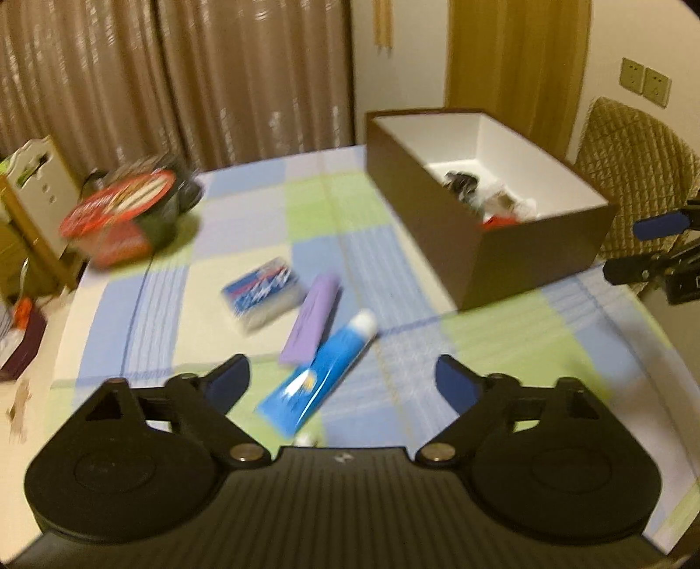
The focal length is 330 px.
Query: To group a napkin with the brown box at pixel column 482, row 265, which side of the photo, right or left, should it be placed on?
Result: right
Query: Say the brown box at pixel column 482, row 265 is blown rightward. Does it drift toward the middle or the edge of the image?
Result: the edge
